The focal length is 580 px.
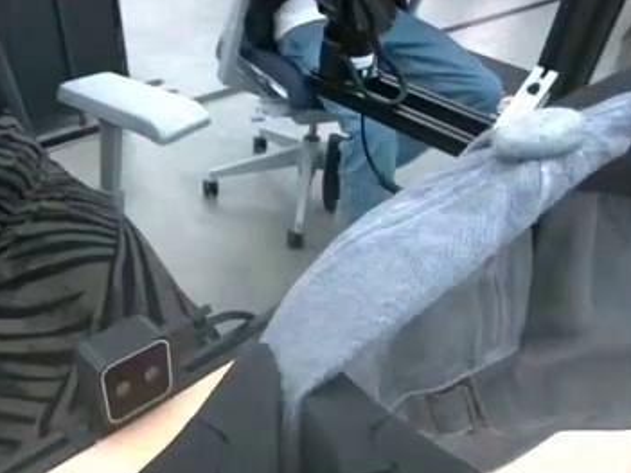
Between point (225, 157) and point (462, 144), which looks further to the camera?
point (225, 157)

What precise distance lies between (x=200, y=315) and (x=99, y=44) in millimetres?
2108

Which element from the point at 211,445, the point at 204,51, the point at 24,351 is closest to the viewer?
the point at 211,445

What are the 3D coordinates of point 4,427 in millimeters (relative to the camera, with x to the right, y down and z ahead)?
(-286, 176, 488)

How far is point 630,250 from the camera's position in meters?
0.158

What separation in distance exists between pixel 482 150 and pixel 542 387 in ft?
0.219

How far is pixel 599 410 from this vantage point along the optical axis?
16.0 centimetres

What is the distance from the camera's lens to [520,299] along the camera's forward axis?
151 millimetres

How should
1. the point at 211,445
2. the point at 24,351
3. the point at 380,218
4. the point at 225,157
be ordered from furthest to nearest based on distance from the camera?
1. the point at 225,157
2. the point at 24,351
3. the point at 380,218
4. the point at 211,445

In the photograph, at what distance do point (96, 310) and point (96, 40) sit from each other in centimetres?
183.0

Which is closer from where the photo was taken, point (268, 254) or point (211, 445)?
point (211, 445)

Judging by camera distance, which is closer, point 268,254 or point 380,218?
point 380,218

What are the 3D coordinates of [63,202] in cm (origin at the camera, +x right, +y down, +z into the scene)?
(-32.5, -4.5, 71.4)

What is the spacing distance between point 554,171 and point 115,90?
783 mm

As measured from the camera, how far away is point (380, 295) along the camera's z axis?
9.6cm

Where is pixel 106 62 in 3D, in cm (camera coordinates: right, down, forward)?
(-82.0, -68.7, 221.6)

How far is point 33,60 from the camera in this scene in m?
1.944

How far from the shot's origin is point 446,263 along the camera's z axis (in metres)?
0.102

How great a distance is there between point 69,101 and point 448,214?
2.661 feet

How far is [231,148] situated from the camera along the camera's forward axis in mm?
2278

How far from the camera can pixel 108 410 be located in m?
0.296

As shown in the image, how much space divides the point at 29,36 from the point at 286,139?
38.77 inches

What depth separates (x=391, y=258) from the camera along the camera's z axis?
0.334 feet
